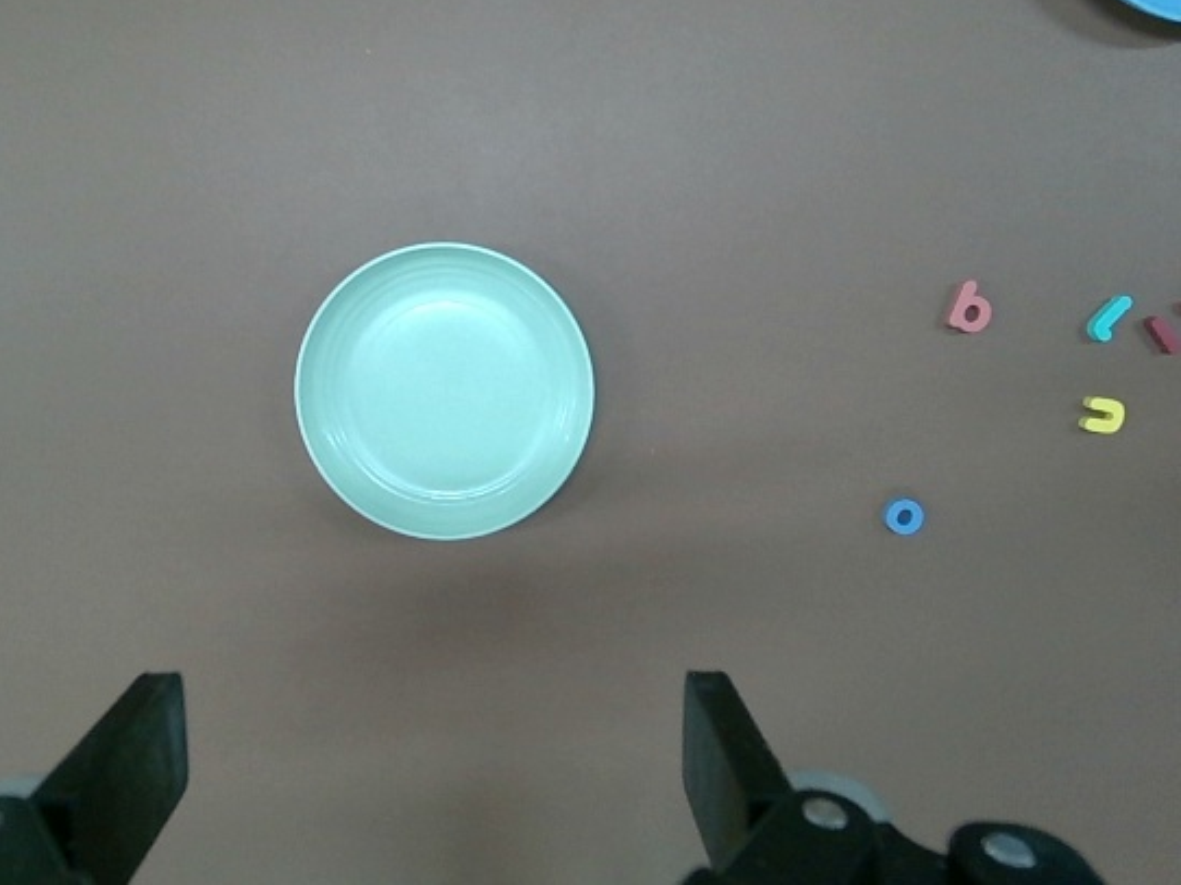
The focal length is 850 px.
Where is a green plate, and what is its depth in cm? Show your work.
Position in the image: (443, 373)
Edge pixels: (339, 286), (548, 495)
Size in pixels = √((548 − 339)² + (495 − 286)²) = 296 px
Physical size ≈ 19.6 cm
Depth = focal length × physical size ÷ size in pixels = 850 × 19.6 ÷ 296 = 56.3 cm
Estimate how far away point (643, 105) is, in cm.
55.9
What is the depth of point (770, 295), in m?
0.57
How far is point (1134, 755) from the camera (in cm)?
59.5
